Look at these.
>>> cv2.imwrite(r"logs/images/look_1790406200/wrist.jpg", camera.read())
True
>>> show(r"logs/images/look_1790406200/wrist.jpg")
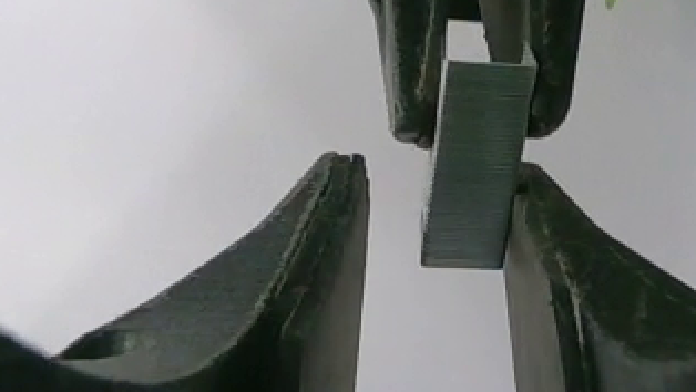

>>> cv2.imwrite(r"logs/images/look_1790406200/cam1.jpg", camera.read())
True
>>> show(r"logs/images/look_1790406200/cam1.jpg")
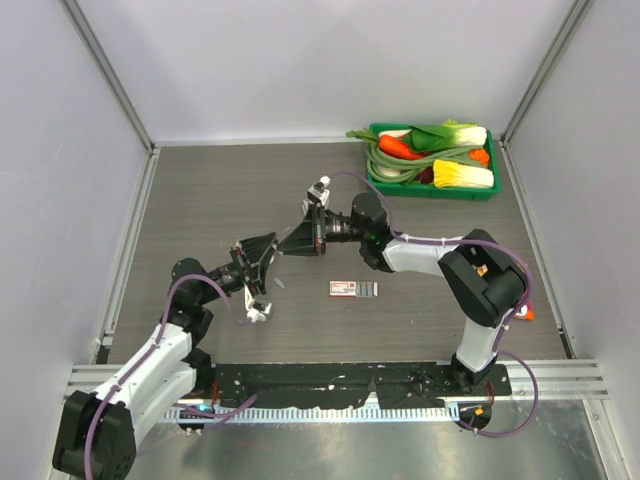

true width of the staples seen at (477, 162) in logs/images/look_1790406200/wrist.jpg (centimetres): 1.2
